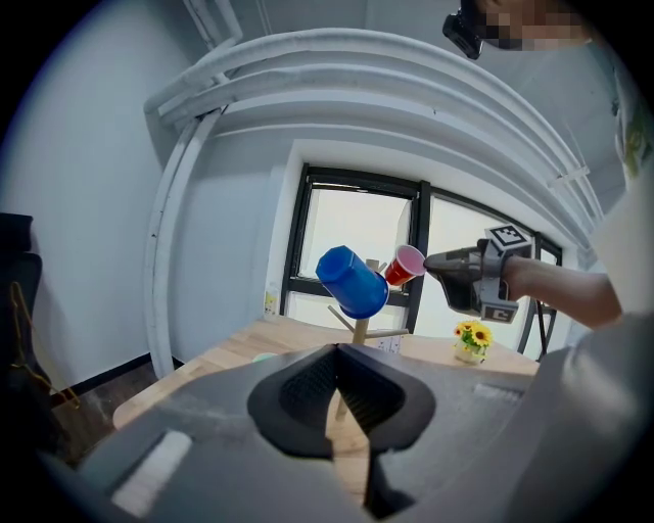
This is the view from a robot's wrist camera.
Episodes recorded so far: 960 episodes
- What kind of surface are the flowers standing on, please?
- A light wooden table
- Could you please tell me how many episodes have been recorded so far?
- So far, 960 episodes have been recorded.
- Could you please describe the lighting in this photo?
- Bright, with light from the windows
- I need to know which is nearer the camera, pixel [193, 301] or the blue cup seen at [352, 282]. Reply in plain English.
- The blue cup seen at [352, 282] is in front.
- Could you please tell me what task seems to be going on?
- Someone seems to be using a hand-held gripper to hang cups on a wooden rack or take them off it.
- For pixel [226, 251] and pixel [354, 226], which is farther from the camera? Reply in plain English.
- Pixel [354, 226], it's more distant.
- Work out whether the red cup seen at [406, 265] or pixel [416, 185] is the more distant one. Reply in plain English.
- The farther one is pixel [416, 185].
